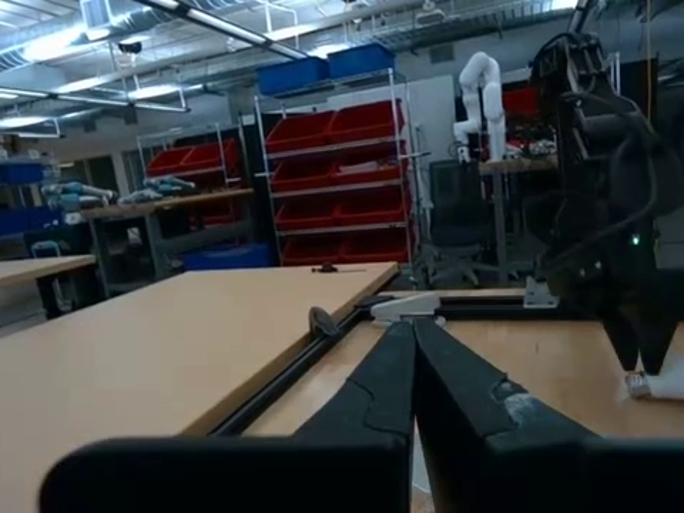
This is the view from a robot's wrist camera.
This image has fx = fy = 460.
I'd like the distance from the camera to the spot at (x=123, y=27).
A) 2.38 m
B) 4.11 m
B)
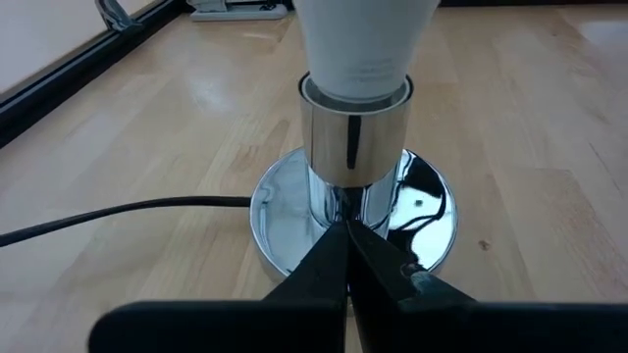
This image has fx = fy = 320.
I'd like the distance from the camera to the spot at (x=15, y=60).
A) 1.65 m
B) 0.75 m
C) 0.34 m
C)
